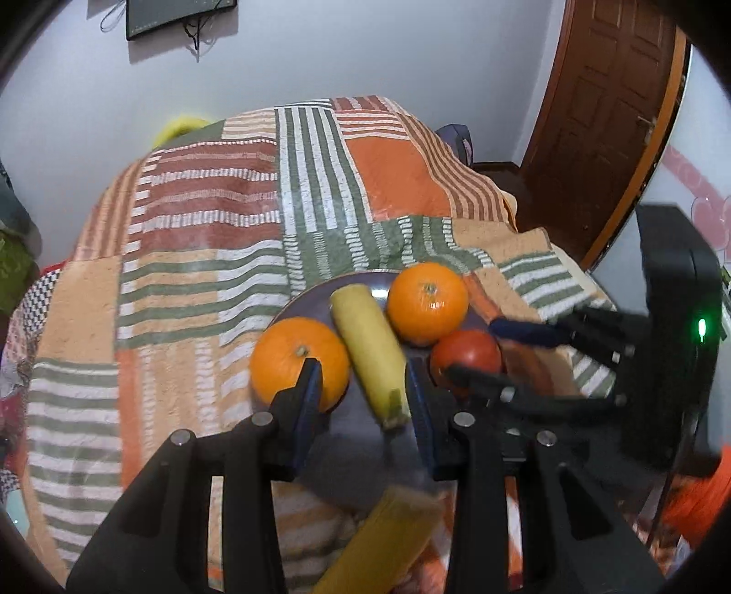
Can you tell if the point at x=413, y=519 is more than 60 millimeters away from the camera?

Yes

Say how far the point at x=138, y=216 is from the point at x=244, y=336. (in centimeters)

My estimate is 21.2 centimeters.

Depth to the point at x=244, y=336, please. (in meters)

About 0.212 meters from the camera.

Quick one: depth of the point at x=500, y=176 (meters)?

Its depth is about 1.772 meters.

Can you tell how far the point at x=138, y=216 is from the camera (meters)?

Around 0.240 meters.

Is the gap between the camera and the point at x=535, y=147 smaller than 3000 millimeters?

Yes

